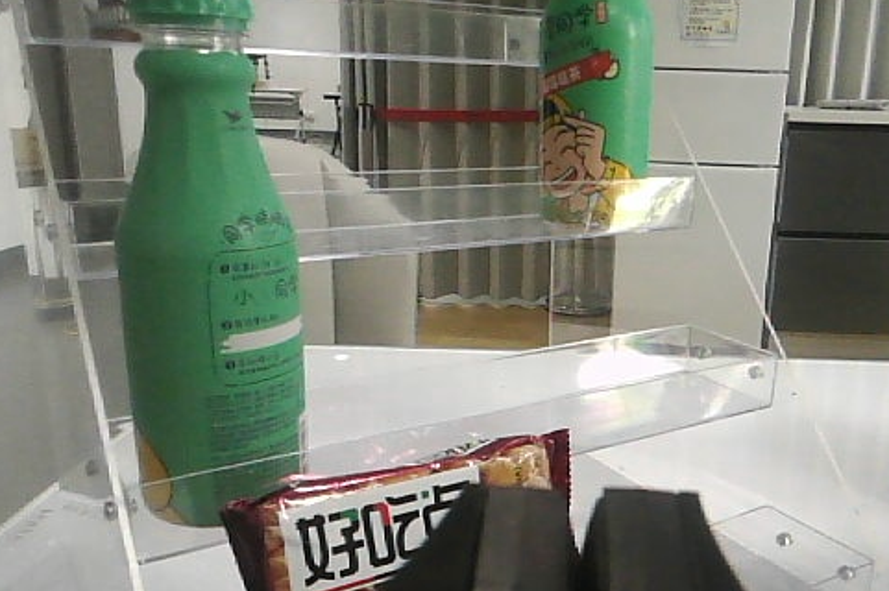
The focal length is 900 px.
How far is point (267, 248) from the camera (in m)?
0.344
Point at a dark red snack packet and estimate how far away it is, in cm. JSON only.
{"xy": [318, 543], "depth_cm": 33.0}
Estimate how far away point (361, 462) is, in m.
0.372
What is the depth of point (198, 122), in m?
0.331
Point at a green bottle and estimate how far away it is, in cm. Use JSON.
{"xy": [207, 266], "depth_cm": 33.1}
